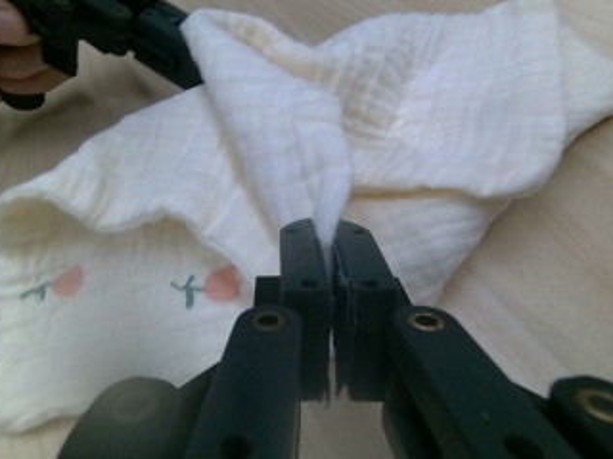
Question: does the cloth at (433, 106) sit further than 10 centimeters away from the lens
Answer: Yes

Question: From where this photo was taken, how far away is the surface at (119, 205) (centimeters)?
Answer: I'd estimate 14.9 centimeters.

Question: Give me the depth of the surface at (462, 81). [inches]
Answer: Maybe 6.8 inches.

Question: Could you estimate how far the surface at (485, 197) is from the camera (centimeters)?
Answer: The depth is 12.3 centimeters.

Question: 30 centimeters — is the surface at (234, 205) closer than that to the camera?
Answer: Yes

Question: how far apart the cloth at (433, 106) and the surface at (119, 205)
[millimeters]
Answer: They're about 128 millimeters apart.

